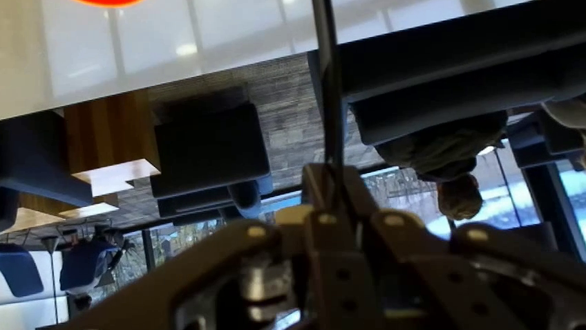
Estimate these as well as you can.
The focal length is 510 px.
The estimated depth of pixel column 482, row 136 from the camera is 211.0 cm.
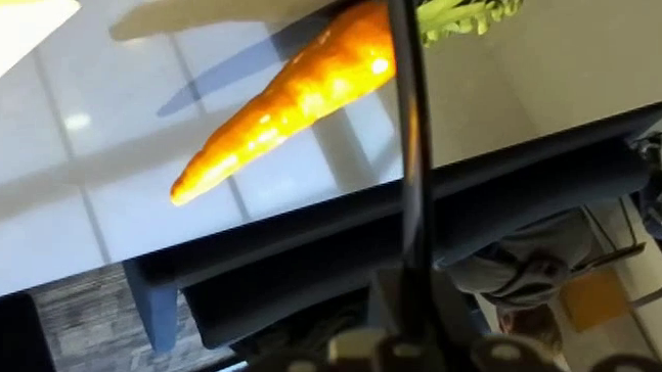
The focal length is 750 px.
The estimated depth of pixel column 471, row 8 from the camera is 38.7 cm.
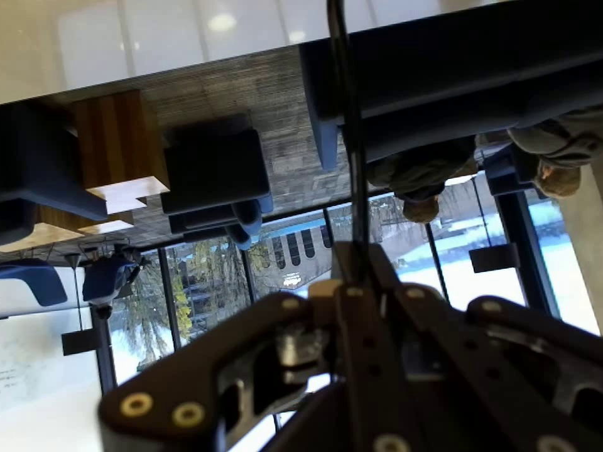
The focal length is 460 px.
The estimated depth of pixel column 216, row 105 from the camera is 301.3 cm.
